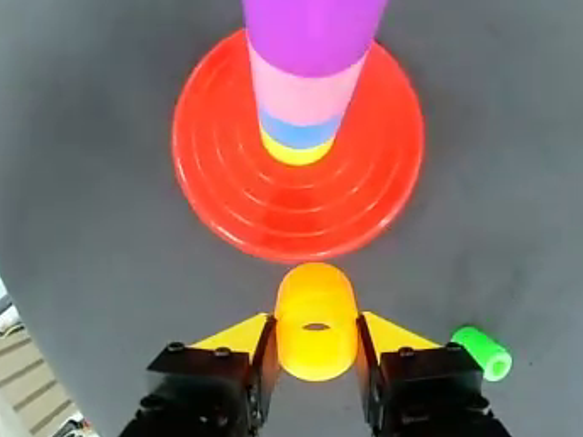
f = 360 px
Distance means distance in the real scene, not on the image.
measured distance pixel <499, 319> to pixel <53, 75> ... 42.5 cm
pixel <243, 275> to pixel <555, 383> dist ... 30.5 cm
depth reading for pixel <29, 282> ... 24.6 cm
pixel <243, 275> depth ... 24.5 cm
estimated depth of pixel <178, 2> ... 24.1 cm
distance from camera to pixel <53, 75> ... 24.2 cm
